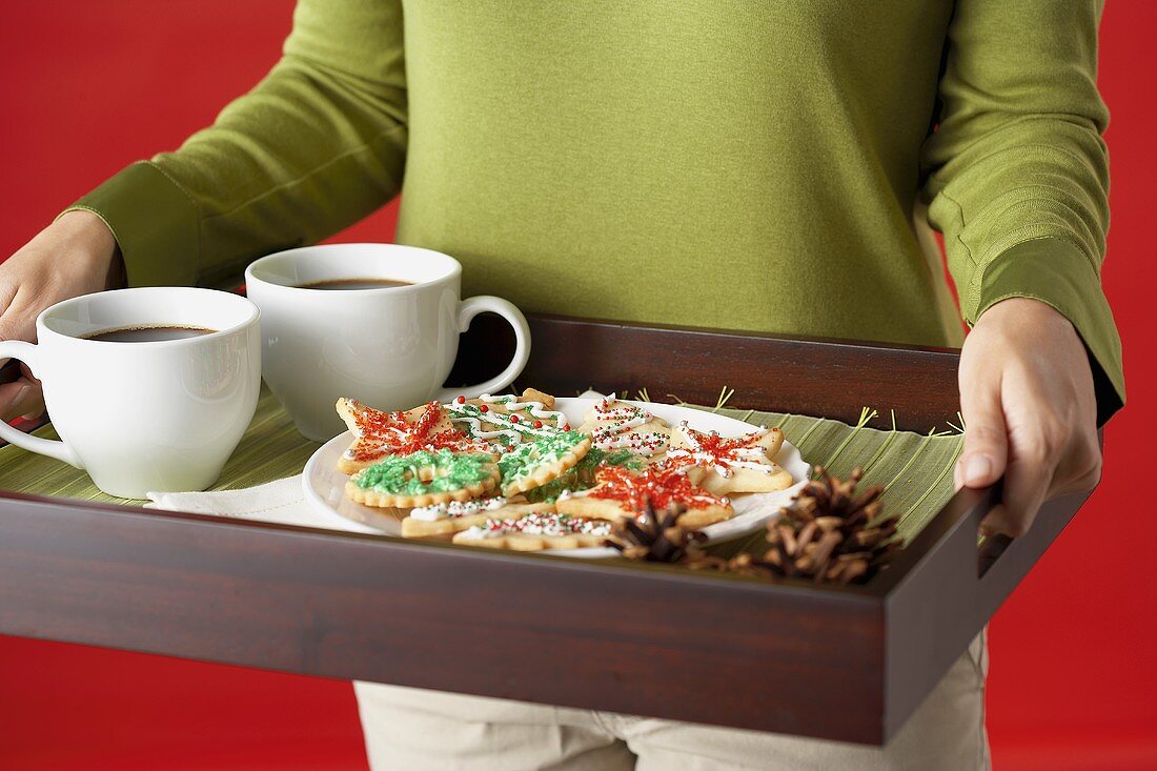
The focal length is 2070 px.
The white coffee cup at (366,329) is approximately 13.5 cm in width.
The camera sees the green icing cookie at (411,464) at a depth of 95.7 cm.
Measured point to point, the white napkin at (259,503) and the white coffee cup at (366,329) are 12.0 cm apart.
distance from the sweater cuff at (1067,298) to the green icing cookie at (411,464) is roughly 31.5 cm
